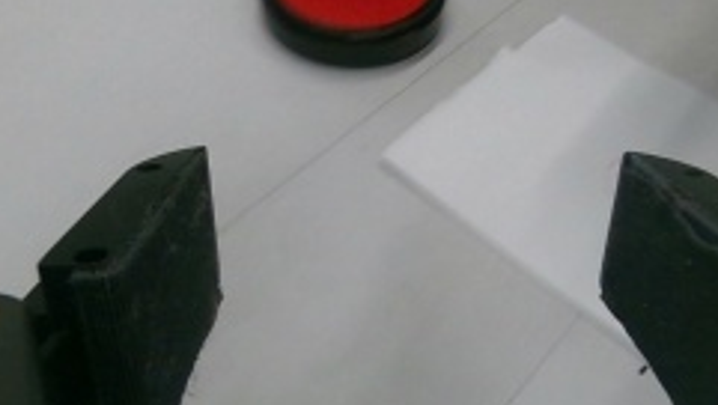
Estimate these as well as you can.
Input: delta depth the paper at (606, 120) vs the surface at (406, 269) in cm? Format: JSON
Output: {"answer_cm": 3.8}
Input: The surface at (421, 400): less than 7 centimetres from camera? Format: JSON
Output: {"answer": false}
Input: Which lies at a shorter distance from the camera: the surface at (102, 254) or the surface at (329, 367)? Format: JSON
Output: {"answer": "surface at (102, 254)"}
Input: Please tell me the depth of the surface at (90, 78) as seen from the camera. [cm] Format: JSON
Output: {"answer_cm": 22.6}
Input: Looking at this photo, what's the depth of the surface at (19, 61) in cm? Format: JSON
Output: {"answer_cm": 23.0}
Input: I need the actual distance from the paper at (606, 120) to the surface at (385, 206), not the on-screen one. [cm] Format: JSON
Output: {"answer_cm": 8.5}
